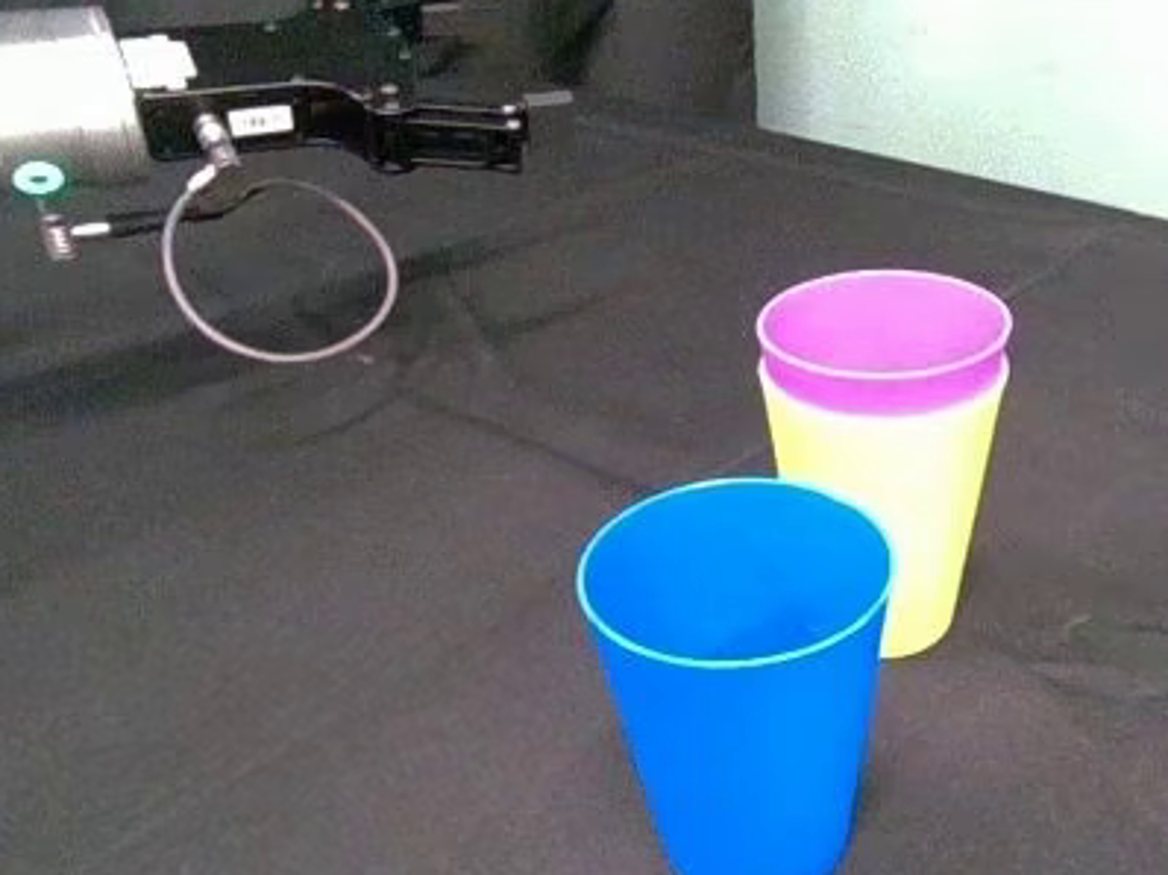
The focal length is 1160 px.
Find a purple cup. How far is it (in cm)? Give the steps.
Location: (884, 339)
Opposite edges: (758, 342), (1005, 342)
Size in the image = 1005 - 758 = 247 px
Physical size: about 6.2 cm
Depth = focal length * physical size / size in the image = 1160 * 6.2 / 247 = 29.1 cm
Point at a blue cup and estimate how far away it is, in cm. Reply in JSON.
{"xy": [741, 679], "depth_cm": 20.7}
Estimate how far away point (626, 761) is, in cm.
30.3
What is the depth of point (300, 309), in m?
0.547
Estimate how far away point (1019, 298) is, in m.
0.519
